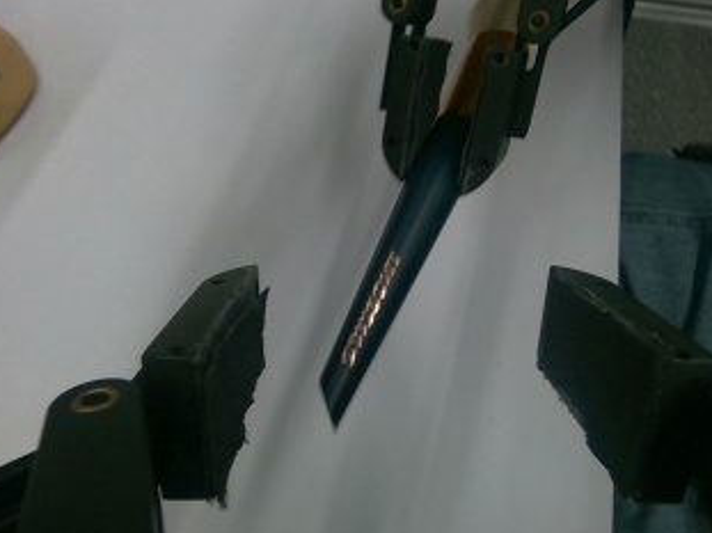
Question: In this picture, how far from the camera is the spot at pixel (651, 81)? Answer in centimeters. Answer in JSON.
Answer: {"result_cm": 89.2}

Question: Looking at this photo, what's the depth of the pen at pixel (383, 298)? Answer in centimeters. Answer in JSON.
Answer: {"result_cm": 12.7}

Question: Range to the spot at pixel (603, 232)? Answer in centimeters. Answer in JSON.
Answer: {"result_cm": 21.6}

